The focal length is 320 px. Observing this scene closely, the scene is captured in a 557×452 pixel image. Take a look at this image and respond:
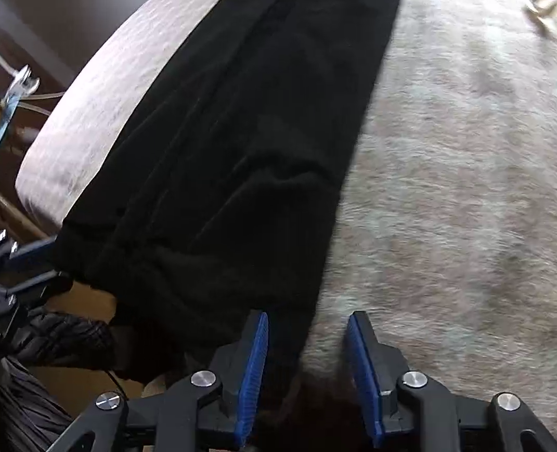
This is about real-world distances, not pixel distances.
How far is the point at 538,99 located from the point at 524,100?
11 millimetres

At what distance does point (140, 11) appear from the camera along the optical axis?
49.8cm

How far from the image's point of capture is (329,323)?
12.7cm

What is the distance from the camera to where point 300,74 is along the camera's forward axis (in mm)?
191

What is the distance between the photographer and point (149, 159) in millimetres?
213

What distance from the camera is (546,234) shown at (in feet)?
0.348

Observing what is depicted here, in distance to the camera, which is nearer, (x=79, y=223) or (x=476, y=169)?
(x=476, y=169)

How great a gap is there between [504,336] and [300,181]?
0.118m

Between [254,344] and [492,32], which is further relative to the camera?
[492,32]

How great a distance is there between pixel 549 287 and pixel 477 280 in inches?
1.42

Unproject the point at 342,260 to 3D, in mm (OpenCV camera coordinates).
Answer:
(28, 15, 140)

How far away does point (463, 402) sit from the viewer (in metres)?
0.064

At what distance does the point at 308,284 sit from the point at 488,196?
0.093 meters

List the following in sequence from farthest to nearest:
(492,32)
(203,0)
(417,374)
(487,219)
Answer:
(203,0), (492,32), (487,219), (417,374)

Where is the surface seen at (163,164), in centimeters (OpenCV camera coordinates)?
(-7.6, -4.1, 20.0)

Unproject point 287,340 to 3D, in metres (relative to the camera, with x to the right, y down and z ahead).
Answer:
(0.003, 0.048, 0.130)

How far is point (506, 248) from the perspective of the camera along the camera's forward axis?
0.371 feet

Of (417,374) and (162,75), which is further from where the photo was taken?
(162,75)

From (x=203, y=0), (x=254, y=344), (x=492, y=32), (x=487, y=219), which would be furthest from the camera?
(x=203, y=0)

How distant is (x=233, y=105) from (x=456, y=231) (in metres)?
0.157

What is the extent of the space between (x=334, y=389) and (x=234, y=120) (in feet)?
0.532

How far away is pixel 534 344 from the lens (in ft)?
0.306

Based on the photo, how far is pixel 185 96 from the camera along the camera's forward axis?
0.767 ft
